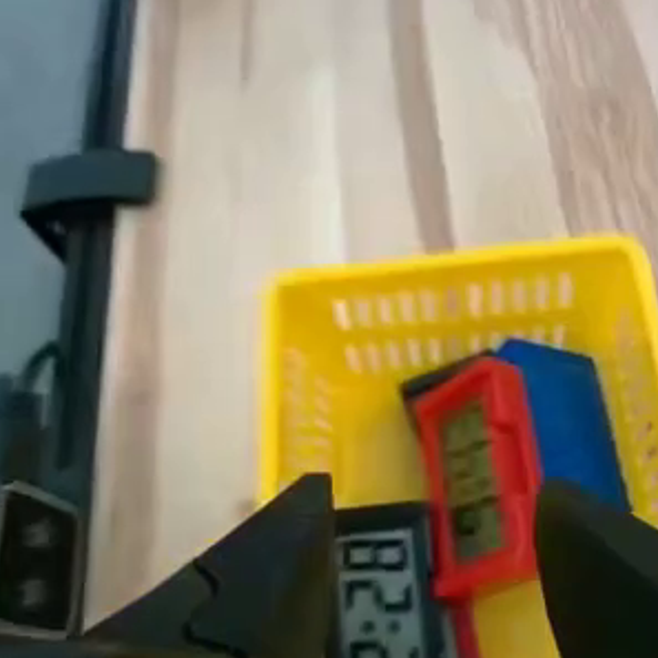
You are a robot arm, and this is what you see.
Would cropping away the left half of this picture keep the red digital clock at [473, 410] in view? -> yes
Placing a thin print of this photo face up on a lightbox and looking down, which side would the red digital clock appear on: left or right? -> right
